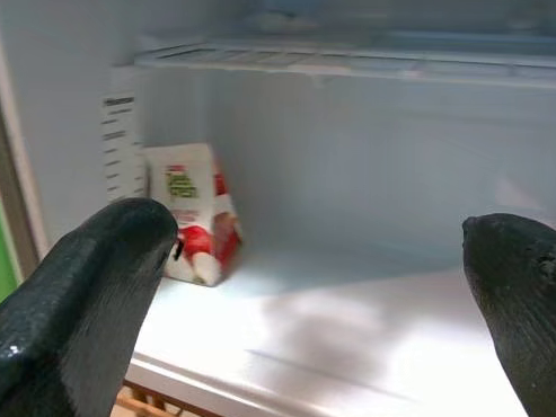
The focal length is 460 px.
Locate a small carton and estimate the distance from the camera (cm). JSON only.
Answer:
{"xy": [188, 215], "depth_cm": 38.1}

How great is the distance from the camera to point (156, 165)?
15.32 inches

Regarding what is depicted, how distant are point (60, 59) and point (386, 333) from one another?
0.985 feet

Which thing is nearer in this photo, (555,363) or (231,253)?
(555,363)

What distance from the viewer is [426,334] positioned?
1.120 feet

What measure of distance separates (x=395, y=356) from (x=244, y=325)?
0.366ft

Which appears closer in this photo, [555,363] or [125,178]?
[555,363]

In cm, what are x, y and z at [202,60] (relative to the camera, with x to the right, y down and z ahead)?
(-5.6, -11.0, 33.4)

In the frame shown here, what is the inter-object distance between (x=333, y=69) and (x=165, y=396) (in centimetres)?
25.8

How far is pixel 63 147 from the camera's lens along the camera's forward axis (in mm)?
320

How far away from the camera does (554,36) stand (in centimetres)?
41.7

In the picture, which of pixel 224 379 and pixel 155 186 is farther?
pixel 155 186

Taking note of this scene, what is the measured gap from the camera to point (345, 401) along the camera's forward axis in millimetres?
293

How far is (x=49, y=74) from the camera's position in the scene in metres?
0.298

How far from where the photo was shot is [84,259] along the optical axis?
7.0 cm

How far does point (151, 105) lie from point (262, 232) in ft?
0.527

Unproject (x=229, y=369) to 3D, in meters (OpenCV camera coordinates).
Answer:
(-0.033, 0.109, 0.317)

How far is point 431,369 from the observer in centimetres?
31.3
